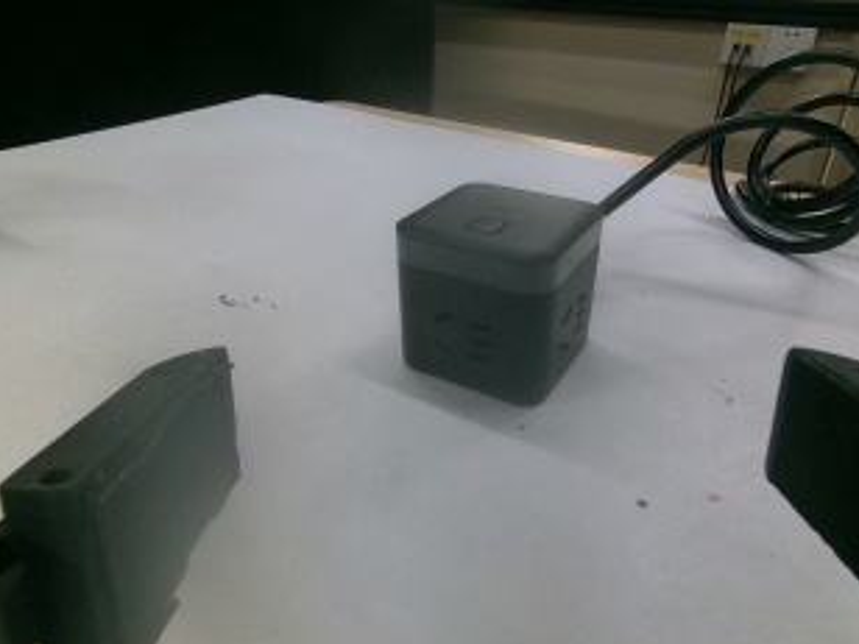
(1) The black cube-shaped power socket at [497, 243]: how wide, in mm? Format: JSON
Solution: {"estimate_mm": 71}
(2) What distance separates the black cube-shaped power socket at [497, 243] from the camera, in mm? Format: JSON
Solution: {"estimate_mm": 192}
